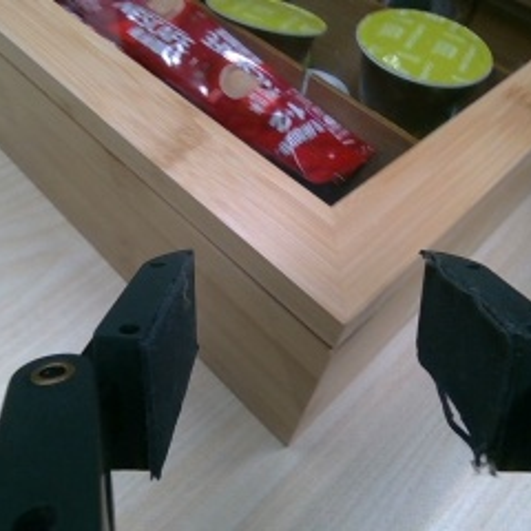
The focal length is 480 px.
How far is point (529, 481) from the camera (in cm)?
17.1
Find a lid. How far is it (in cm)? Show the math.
Location: (414, 43)
Edge pixels: (358, 26), (490, 70)
Apparent size = sqrt((490 - 358)**2 + (70 - 26)**2) = 139 px
Physical size ~ 5.3 cm
Depth = focal length * physical size / apparent size = 480 * 5.3 / 139 = 18.3 cm
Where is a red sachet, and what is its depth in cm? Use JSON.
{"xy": [164, 32], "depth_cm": 17.3}
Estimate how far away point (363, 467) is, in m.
0.168
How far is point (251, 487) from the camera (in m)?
0.160
